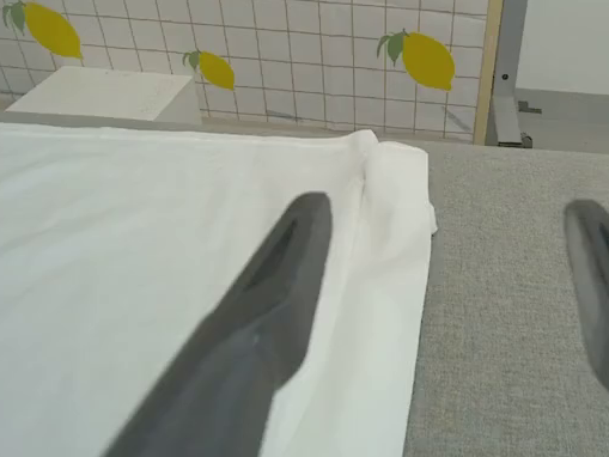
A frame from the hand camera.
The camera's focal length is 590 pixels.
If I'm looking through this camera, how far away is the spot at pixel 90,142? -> ~16.6 inches
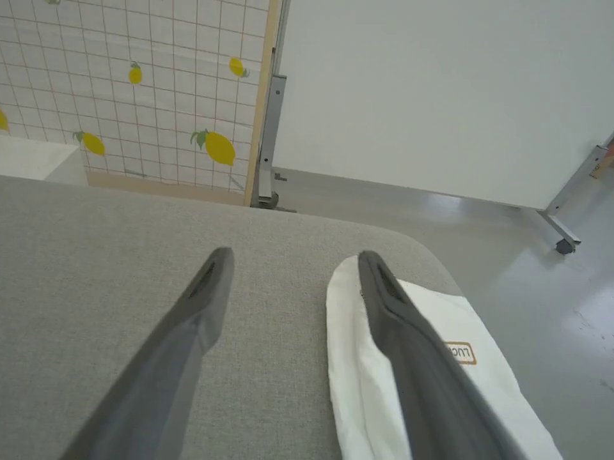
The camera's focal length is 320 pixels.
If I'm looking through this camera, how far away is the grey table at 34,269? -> ~9.9 inches
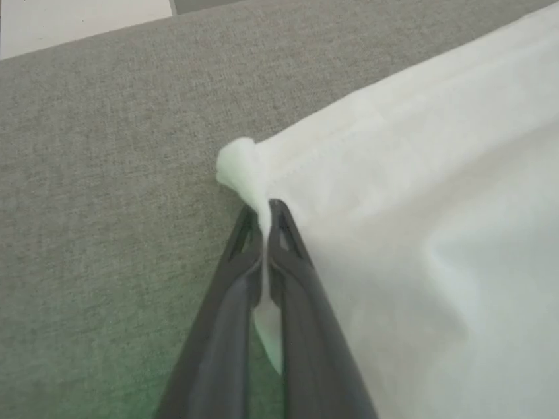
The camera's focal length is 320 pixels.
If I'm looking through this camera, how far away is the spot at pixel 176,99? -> ~4.5 inches
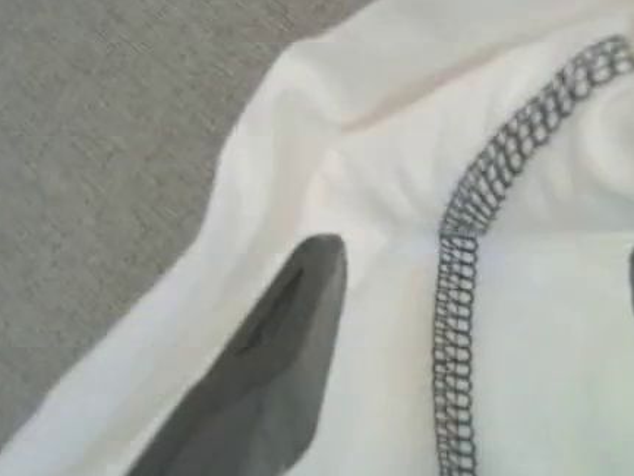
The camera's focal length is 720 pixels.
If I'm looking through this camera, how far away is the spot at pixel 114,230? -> ~7.3 inches
